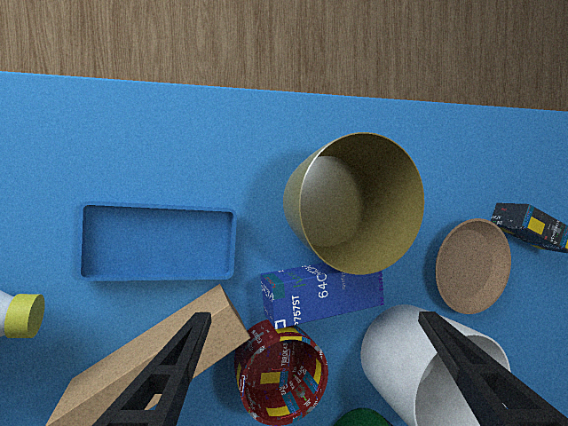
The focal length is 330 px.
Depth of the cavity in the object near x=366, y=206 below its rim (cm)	7.1 centimeters
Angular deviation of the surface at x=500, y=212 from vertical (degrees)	0°
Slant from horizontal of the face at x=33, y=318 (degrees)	90°
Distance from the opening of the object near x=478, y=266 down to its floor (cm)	1.2 centimeters
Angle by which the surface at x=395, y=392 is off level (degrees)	89°
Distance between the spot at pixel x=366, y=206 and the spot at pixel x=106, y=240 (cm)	24.4 centimeters
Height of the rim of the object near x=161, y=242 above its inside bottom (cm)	0.9 centimeters
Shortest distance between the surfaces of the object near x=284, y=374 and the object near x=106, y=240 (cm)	5.5 centimeters
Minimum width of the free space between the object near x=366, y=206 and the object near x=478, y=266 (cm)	8.8 centimeters
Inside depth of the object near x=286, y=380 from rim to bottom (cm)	4.3 centimeters
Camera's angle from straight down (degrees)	18°
